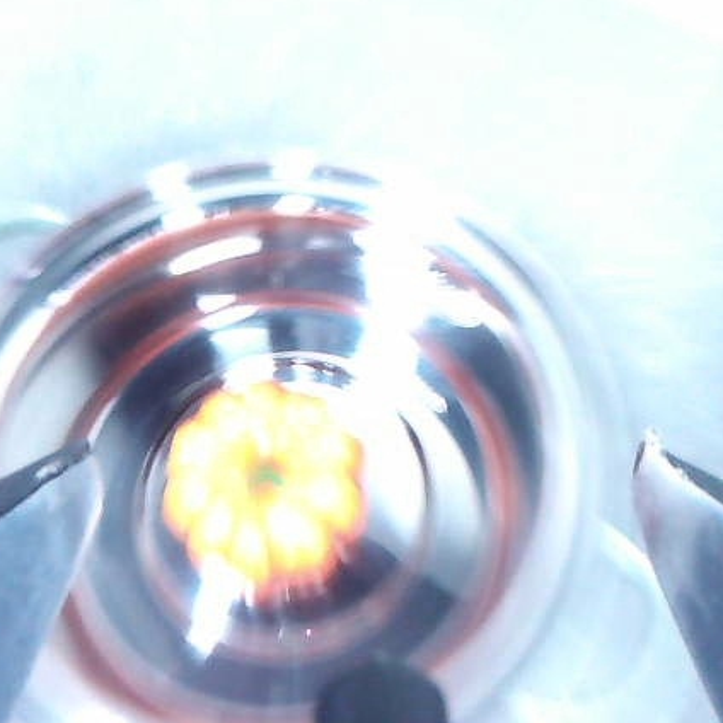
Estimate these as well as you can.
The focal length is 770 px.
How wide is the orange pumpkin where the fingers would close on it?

around 2.8 inches

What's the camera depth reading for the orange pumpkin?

around 10.9 inches

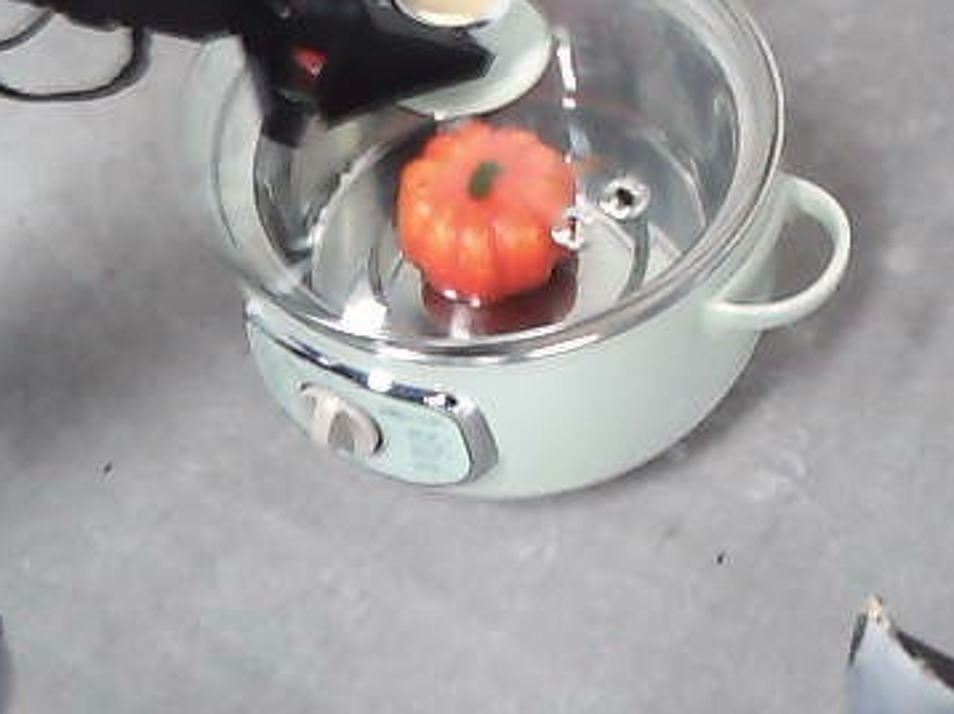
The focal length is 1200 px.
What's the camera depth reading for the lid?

around 21.4 inches

